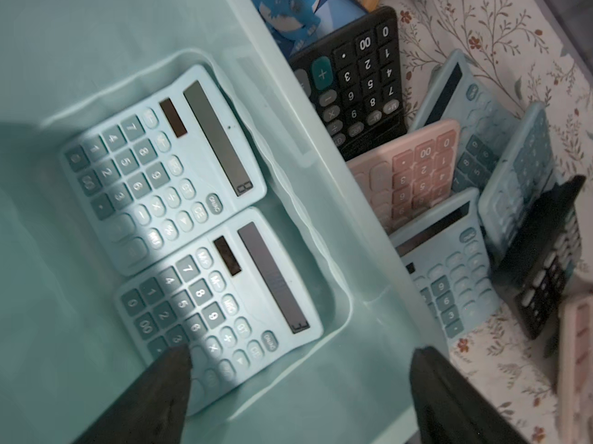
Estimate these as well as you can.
Q: how much distance between gripper fingers and the black calculator at pixel x=346, y=69
I need it in cm. Reply in plain English.
A: My estimate: 20.9 cm.
Q: From the jaws, how far left or right is the pale teal storage box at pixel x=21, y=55 in cm? Reply in plain English.
A: It's 16.4 cm left.
Q: Looking at the wrist feed, should the fingers be moved up or down to point at the pale teal storage box? Reply in plain English.
A: Go up to aim at the pale teal storage box.
Q: Relative to the gripper, how far over to the left or right is the pink calculator at pixel x=404, y=171 in cm? Reply in plain English.
A: Just about 7.9 cm right.
